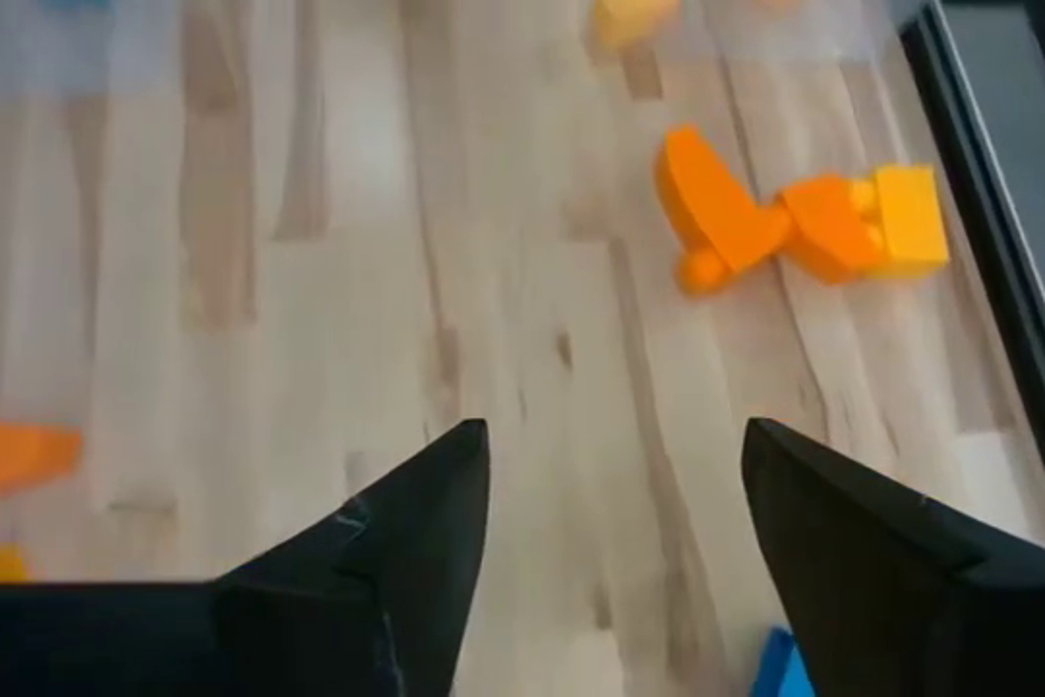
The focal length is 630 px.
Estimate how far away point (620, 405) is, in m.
0.364
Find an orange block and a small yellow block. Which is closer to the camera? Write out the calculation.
Orange block: at (8, 454), depth ~ 30.2 cm
Small yellow block: at (895, 200), depth ~ 38.1 cm
Compare the depths: 30.2 < 38.1
Answer: orange block
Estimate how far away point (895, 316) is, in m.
0.394
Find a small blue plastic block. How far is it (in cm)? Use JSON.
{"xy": [778, 670], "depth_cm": 31.4}
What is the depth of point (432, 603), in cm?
7.3
